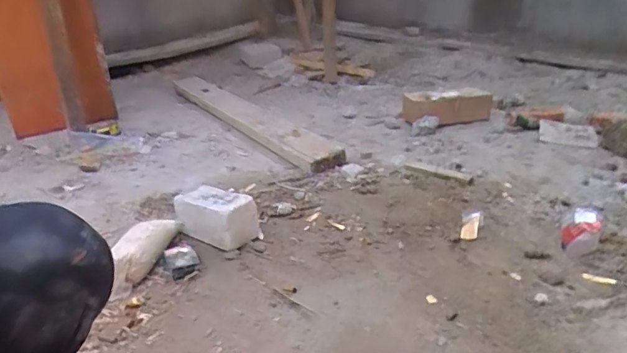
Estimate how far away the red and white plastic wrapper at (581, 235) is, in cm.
104.6
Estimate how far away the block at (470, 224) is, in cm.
115.8
